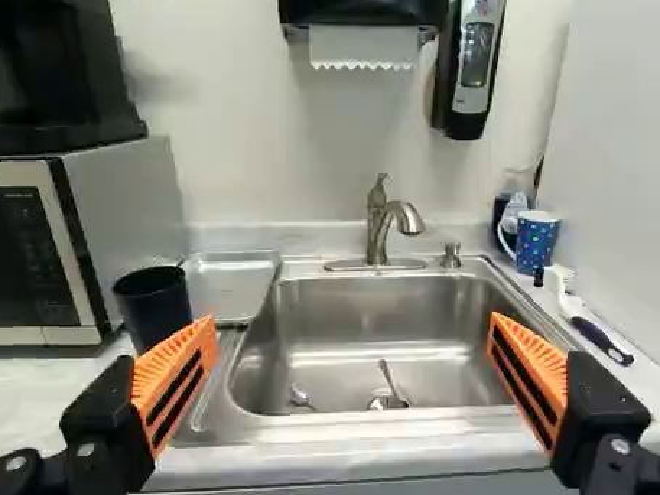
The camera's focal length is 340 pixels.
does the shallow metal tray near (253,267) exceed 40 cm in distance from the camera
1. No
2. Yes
2. Yes
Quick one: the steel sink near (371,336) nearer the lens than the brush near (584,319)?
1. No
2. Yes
1. No
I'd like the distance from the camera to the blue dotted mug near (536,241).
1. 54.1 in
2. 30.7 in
2. 30.7 in
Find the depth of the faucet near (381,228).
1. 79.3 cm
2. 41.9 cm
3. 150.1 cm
1. 79.3 cm
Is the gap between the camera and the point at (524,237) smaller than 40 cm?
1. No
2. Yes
1. No
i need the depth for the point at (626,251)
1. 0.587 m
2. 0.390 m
1. 0.587 m
